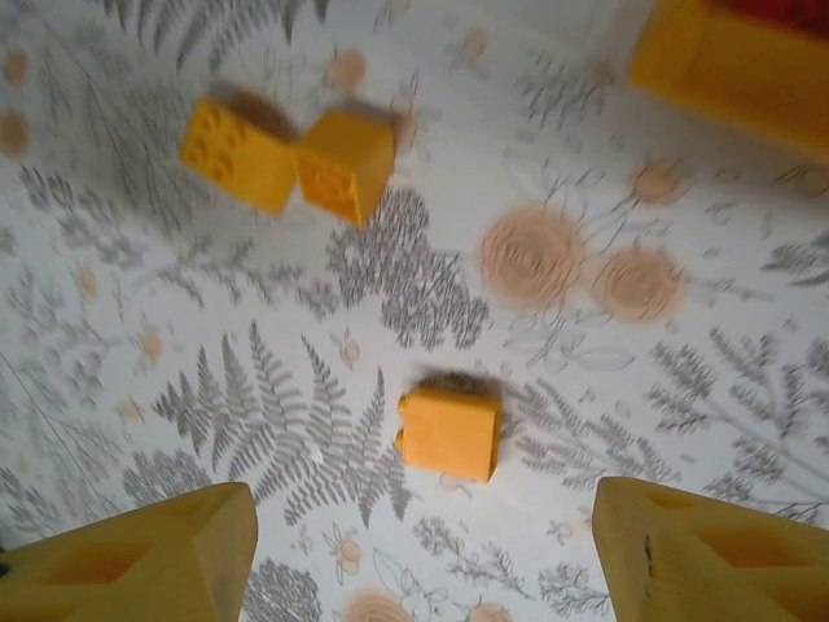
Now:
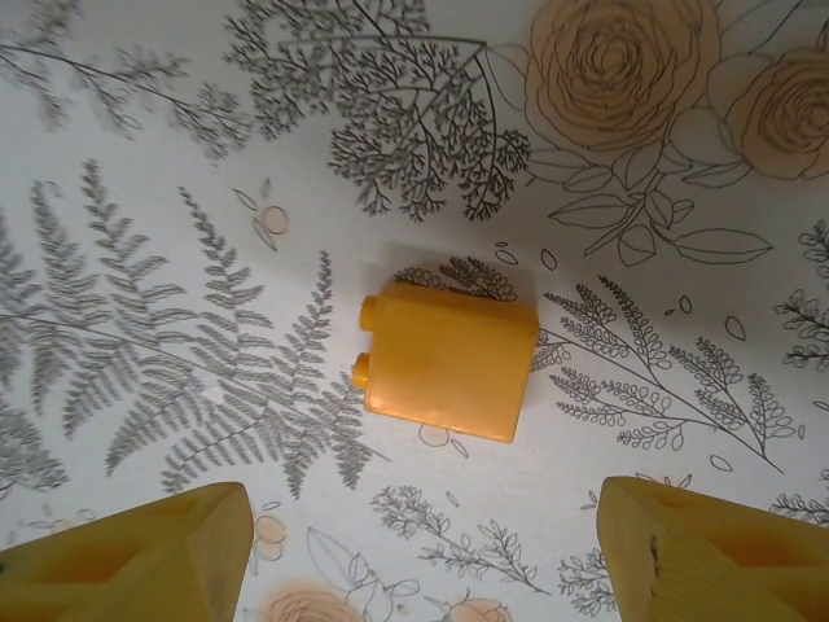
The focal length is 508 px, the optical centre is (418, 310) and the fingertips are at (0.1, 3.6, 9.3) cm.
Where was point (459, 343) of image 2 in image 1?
[451, 421]
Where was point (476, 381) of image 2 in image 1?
[463, 444]
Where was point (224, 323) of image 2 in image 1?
[323, 413]
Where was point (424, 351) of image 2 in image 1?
[433, 427]
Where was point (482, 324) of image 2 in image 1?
[463, 410]
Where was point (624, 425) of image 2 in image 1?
[566, 474]
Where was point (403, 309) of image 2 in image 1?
[419, 402]
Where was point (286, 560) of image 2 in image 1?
[361, 574]
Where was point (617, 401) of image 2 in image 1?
[558, 458]
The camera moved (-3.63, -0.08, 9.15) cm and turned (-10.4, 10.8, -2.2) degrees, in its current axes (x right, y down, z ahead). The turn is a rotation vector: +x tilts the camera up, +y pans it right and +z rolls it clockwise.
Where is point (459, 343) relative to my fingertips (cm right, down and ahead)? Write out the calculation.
Match in image 1: (451, 421)
Lens distortion: small
Corrected for the turn = (451, 421) rotated by (10.4, -10.8, 2.2) degrees = (353, 327)
Shift in x = 353 - 459 = -106 px
Pixels from centre = 353 - 418 = -65 px
Depth = (focal length × move right - pixels from centre × move ahead) / shift = (508 × (-3.63) - (-65) × 9.15) / (-106) = (-1844.04 - (-594.75)) / (-106) = -1249.29 / (-106) = 11.8 cm
Right of the camera = (x - centre x) × depth / focal length = (459 - 418) × 11.8 / 508 = 1.0 cm
Down from the camera = (y - centre y) × depth / focal length = (343 - 310) × 11.8 / 508 = 0.8 cm
Offset = (right, down, depth) - fingertips = (1.0, 0.8, 11.8) - (0.1, 3.6, 9.3) = (0.9, -2.8, 2.5) cm
Is that point where the fingertips would close? no
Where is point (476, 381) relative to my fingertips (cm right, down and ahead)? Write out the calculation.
Match in image 1: (463, 444)
Lens distortion: small
Corrected for the turn = (463, 444) rotated by (10.4, -10.8, 2.2) degrees = (364, 349)
Shift in x = 364 - 476 = -112 px
Pixels from centre = 364 - 418 = -54 px
Depth = (focal length × move right - pixels from centre × move ahead) / shift = (508 × (-3.63) - (-54) × 9.15) / (-112) = (-1844.04 - (-494.1)) / (-112) = -1349.94 / (-112) = 12.1 cm
Right of the camera = (x - centre x) × depth / focal length = (476 - 418) × 12.1 / 508 = 1.4 cm
Down from the camera = (y - centre y) × depth / focal length = (381 - 310) × 12.1 / 508 = 1.7 cm
Offset = (right, down, depth) - fingertips = (1.4, 1.7, 12.1) - (0.1, 3.6, 9.3) = (1.3, -1.9, 2.8) cm
Is that point where the fingertips would close? no
